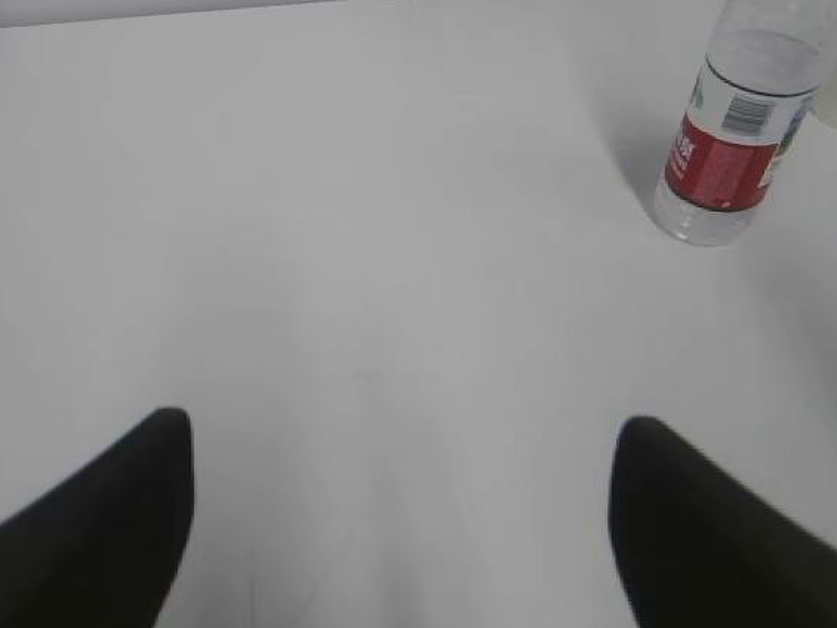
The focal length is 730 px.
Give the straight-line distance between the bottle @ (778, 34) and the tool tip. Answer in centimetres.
About 34 cm.
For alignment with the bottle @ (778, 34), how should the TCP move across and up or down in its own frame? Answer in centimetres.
Right: 19 cm, then up: 4 cm.
